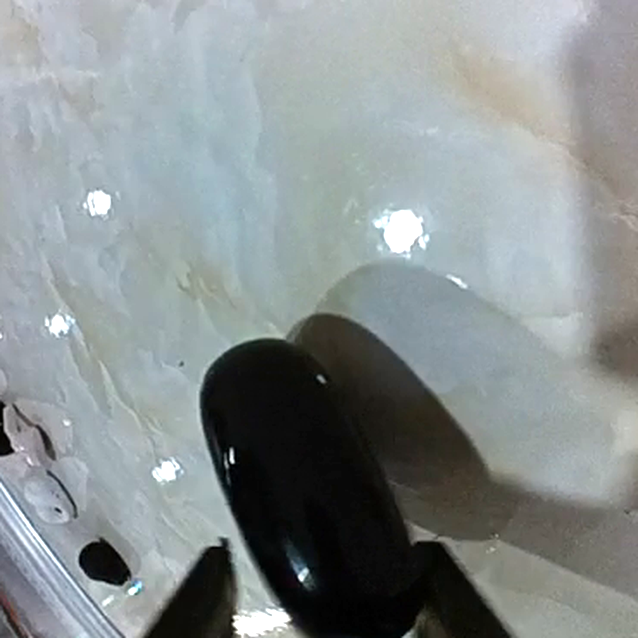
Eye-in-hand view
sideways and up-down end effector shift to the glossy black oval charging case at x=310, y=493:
2 millimeters to the left; 22 millimeters up
